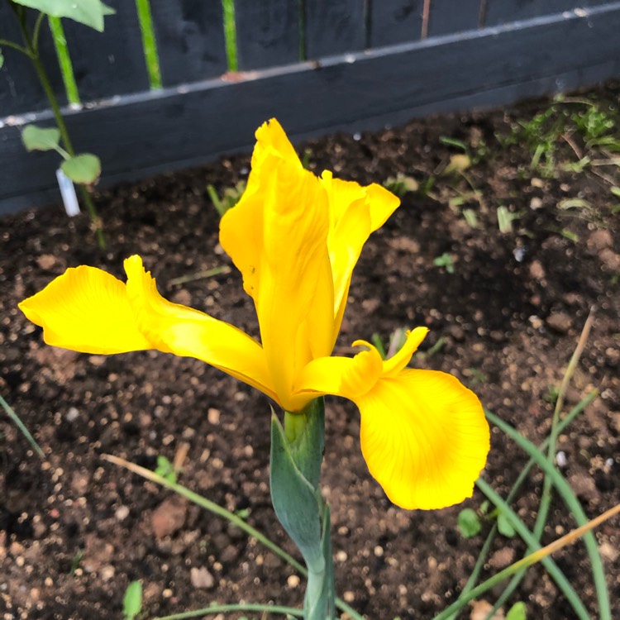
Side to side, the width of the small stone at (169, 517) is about 0.4 in.
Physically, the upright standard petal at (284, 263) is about 2.4 in in length.
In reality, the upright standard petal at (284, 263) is 0.7 in wide.
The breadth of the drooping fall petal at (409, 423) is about 1.0 in.
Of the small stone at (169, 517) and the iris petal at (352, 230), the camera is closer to the iris petal.
